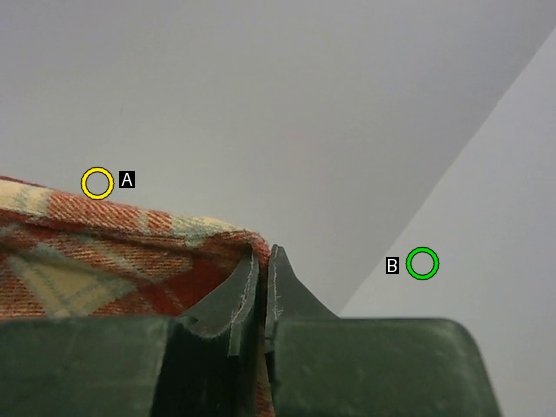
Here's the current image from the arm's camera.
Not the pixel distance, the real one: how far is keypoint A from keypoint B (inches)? Close to 24.0 inches.
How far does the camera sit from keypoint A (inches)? 26.0 inches, roughly.
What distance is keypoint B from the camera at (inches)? 21.8 inches from the camera.
